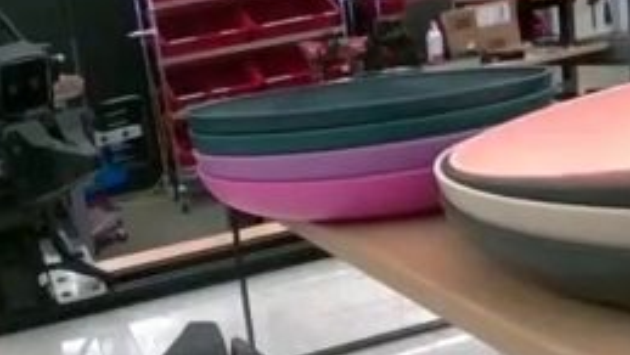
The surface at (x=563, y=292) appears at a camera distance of twenty-seven centimetres.
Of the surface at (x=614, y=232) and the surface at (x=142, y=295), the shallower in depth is the surface at (x=614, y=232).
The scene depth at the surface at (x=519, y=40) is three hundred seventy-five centimetres.
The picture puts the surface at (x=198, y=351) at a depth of nine centimetres.
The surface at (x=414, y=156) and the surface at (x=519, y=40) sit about three hundred fifty-two centimetres from each other.
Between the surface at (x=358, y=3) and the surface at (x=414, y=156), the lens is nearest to the surface at (x=414, y=156).
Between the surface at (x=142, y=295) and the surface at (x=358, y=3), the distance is three hundred seventy-six centimetres.
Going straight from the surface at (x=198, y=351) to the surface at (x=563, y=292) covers twenty-one centimetres.
